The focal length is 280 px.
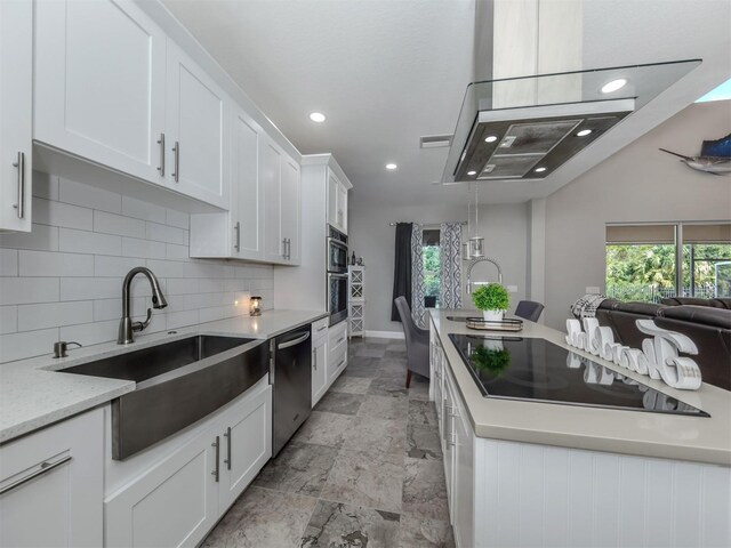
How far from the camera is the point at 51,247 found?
118 centimetres

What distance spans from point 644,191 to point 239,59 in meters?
6.16

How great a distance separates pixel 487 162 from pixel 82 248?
2012 millimetres

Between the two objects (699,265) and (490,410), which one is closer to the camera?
(490,410)

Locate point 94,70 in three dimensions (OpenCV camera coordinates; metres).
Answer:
(-0.99, -0.74, 1.04)

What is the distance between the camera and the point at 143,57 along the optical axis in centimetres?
123

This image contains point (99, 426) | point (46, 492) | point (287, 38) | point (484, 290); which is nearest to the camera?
point (46, 492)

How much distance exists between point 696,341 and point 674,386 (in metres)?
2.17

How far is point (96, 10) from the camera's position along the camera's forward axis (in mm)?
1041

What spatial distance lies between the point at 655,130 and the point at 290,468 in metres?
6.99

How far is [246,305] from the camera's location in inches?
100

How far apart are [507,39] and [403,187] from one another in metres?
3.18

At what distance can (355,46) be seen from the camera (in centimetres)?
167

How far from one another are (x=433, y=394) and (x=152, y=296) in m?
2.19

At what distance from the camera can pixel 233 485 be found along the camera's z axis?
4.54 feet

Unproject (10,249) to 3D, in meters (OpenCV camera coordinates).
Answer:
(-1.32, -0.09, 1.06)

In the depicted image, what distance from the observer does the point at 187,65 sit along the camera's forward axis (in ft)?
4.80

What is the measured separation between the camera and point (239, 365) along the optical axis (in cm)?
137

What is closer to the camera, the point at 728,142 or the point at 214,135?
the point at 214,135

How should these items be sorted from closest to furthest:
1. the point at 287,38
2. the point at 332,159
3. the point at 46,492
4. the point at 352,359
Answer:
the point at 46,492, the point at 287,38, the point at 332,159, the point at 352,359

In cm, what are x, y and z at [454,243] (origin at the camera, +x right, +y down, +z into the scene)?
(168, -57, 540)

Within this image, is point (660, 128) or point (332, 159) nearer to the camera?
point (332, 159)

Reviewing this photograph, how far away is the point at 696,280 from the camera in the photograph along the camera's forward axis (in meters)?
4.65
